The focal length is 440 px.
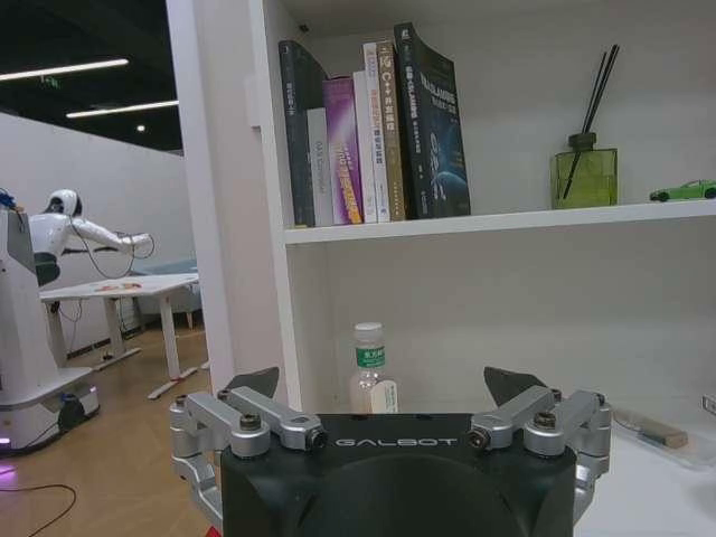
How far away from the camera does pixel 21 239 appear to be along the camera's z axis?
7.783 feet

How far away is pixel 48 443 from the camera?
7.967ft

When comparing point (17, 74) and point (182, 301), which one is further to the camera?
point (17, 74)

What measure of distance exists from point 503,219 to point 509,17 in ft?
1.32

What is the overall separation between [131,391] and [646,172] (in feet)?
11.16

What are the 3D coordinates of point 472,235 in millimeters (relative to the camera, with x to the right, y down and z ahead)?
(181, -63, 709)

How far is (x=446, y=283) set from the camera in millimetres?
792

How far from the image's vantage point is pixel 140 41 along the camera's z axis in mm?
5606

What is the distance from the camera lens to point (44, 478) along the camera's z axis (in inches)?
82.47

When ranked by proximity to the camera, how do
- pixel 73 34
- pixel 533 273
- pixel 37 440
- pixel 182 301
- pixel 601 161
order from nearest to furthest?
pixel 601 161 < pixel 533 273 < pixel 37 440 < pixel 182 301 < pixel 73 34

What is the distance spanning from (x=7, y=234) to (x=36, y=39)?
5092 millimetres

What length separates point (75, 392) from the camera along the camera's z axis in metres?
2.65

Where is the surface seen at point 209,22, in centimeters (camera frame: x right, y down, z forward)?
(-27.3, -45.8, 79.7)

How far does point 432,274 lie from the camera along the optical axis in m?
0.79

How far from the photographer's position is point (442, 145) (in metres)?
0.66

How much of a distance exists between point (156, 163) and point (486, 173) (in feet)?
18.50

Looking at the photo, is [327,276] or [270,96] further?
[327,276]

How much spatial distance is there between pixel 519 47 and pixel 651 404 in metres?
0.64

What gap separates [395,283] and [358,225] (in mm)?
267

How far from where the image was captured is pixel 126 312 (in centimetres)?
484.1

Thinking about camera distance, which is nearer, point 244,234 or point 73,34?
point 244,234

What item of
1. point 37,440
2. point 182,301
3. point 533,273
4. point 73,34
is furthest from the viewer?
point 73,34

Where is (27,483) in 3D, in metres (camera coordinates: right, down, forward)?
(-1.565, 0.985, 2.062)
